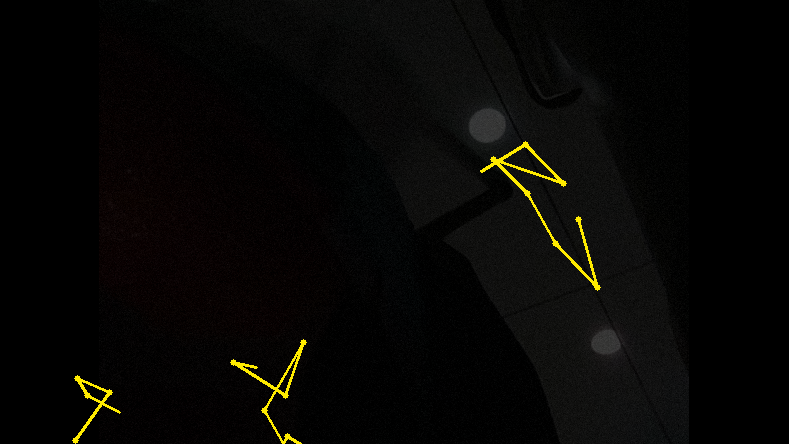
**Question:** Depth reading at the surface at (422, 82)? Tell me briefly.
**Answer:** That's 0.711 metres.

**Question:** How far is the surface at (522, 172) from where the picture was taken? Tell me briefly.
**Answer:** I'd say 0.774 metres.

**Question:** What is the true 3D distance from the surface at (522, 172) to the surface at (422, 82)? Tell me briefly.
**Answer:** Close to 0.198 metres.

